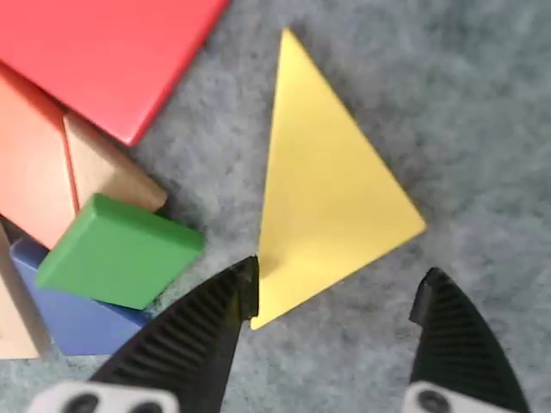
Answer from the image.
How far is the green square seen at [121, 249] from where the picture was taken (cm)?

11.9cm

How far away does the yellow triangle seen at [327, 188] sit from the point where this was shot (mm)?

118mm

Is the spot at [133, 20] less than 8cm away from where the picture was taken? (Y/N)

N

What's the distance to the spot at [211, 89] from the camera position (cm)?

11.0cm

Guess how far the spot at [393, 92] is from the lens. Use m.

0.108m

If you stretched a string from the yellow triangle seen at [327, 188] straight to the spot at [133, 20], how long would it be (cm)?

6.9cm

